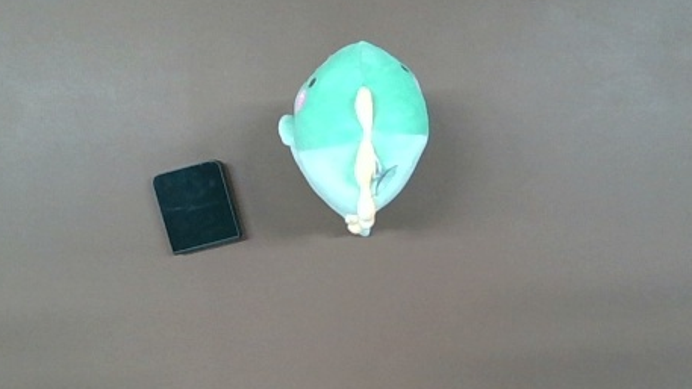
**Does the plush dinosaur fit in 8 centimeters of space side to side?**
No

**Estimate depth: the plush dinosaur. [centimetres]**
Roughly 41.3 centimeters

